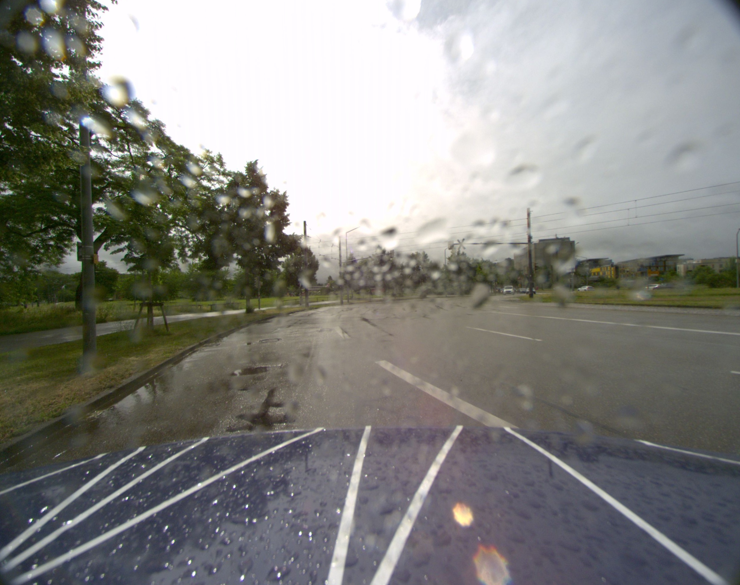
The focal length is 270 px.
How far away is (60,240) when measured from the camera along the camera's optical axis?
17263 mm

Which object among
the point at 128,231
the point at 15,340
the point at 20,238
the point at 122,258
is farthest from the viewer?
the point at 20,238

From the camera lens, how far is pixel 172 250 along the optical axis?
9.49 m

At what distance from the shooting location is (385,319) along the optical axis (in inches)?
564

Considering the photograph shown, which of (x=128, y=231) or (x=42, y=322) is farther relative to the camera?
(x=42, y=322)

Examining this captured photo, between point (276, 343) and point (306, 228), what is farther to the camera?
point (306, 228)

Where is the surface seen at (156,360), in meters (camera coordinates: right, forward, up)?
(-5.25, 6.66, -1.67)

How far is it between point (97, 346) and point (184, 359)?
4.25 m

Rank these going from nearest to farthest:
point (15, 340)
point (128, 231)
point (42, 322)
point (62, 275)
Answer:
point (128, 231), point (15, 340), point (42, 322), point (62, 275)

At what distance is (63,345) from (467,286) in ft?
243

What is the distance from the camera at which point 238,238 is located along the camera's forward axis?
1675cm

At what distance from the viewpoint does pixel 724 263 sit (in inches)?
2093

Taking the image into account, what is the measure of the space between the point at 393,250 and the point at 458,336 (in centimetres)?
2403

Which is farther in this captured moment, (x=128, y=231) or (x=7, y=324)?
(x=7, y=324)

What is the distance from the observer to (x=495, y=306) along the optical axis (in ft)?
64.3

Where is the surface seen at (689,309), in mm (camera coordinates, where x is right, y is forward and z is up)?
(13725, 11686, -738)

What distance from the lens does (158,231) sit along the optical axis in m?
9.31

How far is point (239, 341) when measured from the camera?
31.7 ft

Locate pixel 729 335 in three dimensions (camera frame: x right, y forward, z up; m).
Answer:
(9.34, 7.08, -1.11)

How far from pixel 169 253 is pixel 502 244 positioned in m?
27.0

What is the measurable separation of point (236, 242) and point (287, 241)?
13.8 ft

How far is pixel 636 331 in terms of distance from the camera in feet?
26.5

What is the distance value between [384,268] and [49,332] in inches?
1540
